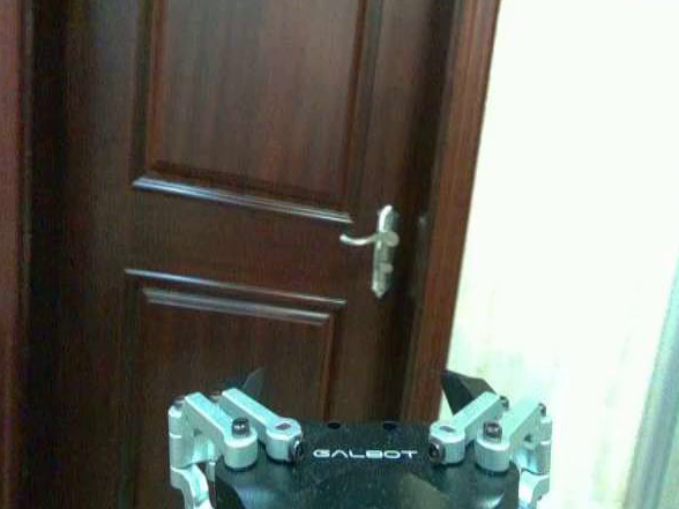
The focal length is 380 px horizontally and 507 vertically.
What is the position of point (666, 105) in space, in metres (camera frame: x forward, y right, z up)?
(0.778, 0.673, 0.229)

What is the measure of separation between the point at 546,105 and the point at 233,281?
2.255 feet

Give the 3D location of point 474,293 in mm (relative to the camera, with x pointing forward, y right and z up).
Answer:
(773, 276, -60)

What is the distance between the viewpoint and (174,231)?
774mm

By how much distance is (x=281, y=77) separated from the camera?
76.5cm

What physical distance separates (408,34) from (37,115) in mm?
696

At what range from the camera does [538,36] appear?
72.2 cm

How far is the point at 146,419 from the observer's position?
820mm

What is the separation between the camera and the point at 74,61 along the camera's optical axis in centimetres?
70.3

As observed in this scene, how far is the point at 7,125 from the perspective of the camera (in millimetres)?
617

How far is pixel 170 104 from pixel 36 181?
0.252m

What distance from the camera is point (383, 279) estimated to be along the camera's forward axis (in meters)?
0.834

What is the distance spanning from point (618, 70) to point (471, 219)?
368 millimetres

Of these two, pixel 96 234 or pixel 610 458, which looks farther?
pixel 610 458

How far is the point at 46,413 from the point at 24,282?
0.730 feet

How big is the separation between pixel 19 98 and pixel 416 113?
2.362 feet

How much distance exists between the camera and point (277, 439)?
137mm

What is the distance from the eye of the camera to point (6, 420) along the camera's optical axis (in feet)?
2.211

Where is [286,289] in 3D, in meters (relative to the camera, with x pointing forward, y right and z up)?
(0.817, -0.113, -0.055)

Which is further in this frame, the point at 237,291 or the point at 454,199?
the point at 237,291
